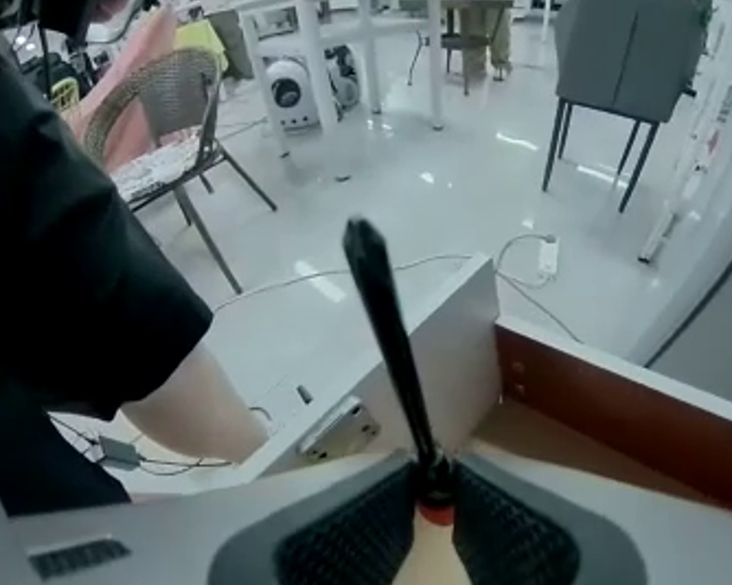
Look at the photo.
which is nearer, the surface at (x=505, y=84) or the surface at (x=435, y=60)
surface at (x=435, y=60)
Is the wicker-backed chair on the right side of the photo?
No, the wicker-backed chair is on the left side.
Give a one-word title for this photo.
Workshop
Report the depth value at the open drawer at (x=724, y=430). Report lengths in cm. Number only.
11.9
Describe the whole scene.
A gripper holds a dark, rod-shaped tool upright above an open, box-like piece of furniture with a reddish-brown inner panel. A person in a dark short-sleeved top is at the left, with one arm reaching down beside it. Behind them is a room with a shiny pale floor, chairs, white table legs, cables and a grey cabinet on thin legs.
